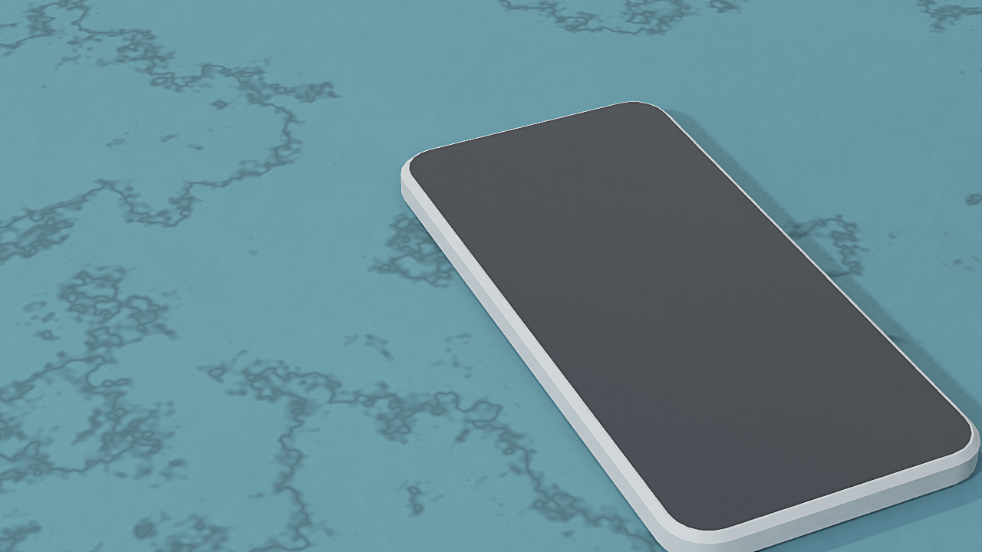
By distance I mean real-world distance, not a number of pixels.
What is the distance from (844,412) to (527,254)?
0.084 metres

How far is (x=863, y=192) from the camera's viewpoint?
49.0cm

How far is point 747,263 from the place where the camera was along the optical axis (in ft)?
1.484

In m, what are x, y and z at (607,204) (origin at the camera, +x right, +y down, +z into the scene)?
(0.027, -0.017, 0.471)

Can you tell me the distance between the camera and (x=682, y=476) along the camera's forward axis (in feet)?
1.299

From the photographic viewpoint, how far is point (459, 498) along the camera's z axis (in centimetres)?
40.3

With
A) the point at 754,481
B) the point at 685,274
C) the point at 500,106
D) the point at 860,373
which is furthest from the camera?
the point at 500,106

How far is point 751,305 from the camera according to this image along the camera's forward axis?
440 mm

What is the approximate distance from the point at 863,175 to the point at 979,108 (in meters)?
0.046

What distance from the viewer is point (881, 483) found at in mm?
395

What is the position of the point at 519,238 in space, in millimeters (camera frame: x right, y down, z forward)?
(7, -9, 461)

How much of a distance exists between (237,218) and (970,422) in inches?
6.99

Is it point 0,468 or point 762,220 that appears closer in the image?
point 0,468

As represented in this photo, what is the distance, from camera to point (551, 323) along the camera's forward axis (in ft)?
1.427

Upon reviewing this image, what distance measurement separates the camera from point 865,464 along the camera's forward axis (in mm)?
399

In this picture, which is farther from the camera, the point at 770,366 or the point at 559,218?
the point at 559,218

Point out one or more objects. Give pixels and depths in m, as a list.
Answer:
- phone (685, 331): 0.433 m

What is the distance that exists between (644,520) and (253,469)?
80 millimetres
